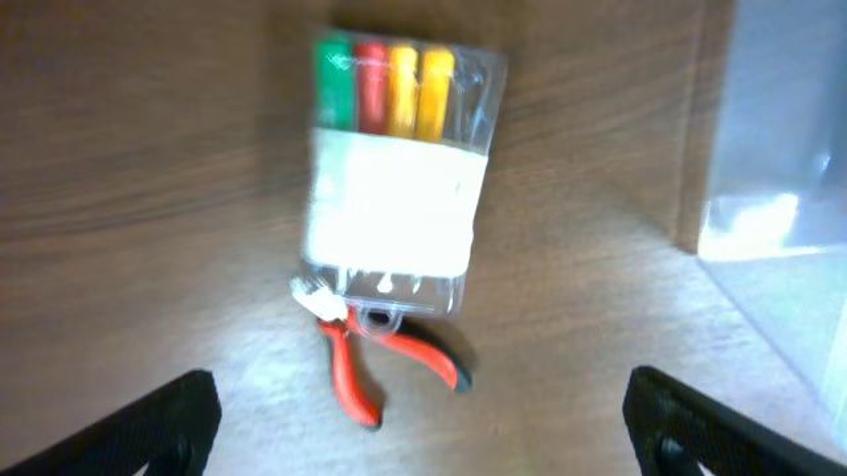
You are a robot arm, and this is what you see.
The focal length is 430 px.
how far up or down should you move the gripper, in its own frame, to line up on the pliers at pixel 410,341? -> Down by 0.072 m
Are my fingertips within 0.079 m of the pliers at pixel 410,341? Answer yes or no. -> No
